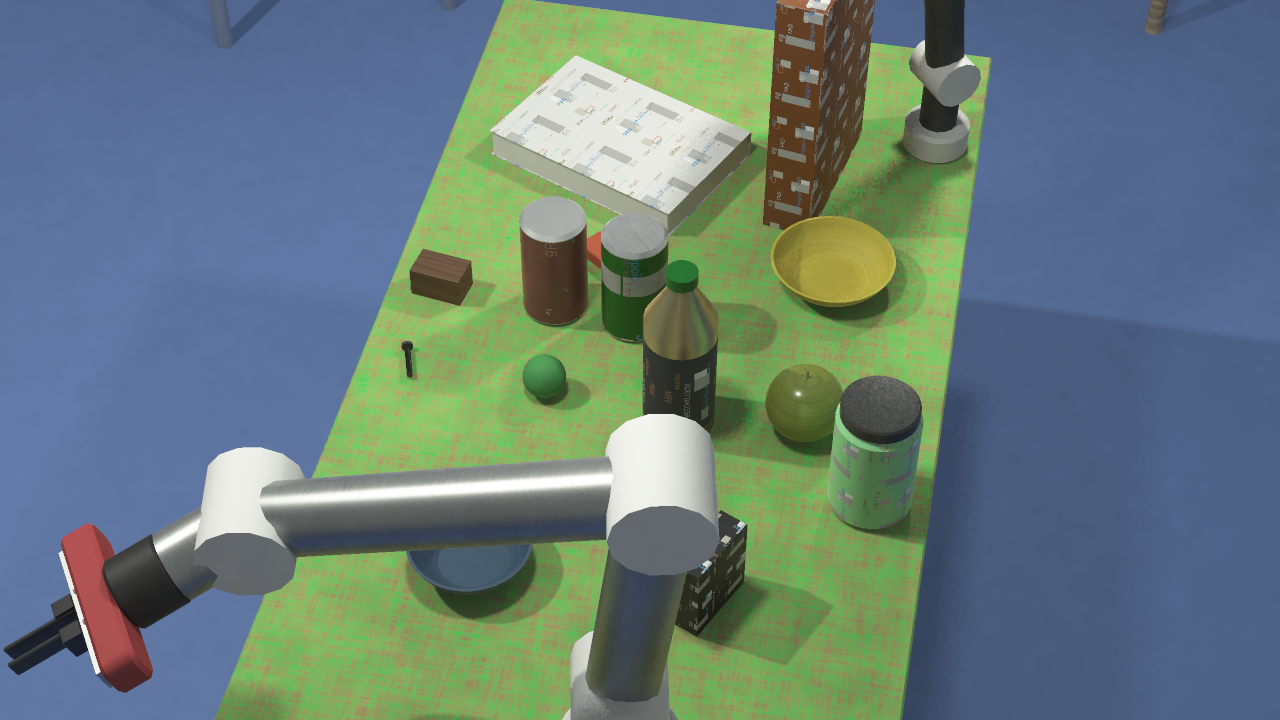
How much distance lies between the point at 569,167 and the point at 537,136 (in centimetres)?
6.2

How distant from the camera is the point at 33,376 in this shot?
9.767 ft

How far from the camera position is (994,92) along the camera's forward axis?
3.418m

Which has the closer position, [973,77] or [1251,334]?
[973,77]

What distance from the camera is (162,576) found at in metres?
1.634

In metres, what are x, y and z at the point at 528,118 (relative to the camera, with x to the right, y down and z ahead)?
(-0.122, -0.264, 2.302)

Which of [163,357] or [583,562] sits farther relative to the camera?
[163,357]

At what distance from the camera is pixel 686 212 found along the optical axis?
2.238 meters

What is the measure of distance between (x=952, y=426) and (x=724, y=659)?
1140mm

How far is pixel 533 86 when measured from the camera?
2393 mm

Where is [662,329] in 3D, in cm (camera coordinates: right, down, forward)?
(2.1, -2.8, 192.2)

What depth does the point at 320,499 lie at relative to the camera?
1.610 metres

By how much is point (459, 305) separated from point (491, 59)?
0.401 meters

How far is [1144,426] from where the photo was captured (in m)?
2.919

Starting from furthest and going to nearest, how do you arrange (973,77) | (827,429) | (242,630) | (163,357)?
(163,357)
(242,630)
(973,77)
(827,429)

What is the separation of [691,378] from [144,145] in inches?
64.40

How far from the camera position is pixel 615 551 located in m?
1.504
